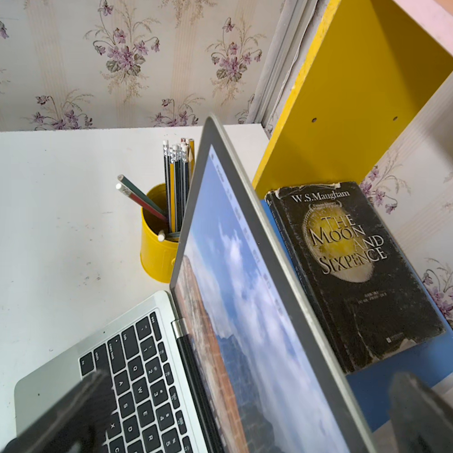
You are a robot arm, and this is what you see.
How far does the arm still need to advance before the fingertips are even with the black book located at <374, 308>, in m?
About 0.204 meters
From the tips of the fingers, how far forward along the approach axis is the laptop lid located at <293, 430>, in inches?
About 0.9 inches
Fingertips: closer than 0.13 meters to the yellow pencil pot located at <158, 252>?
No
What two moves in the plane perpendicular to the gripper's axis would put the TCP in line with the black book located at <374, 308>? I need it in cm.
Right by 14.8 centimeters / down by 15.4 centimeters
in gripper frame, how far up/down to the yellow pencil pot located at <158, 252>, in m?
Down by 0.131 meters
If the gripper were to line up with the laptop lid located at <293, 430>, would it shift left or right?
Right
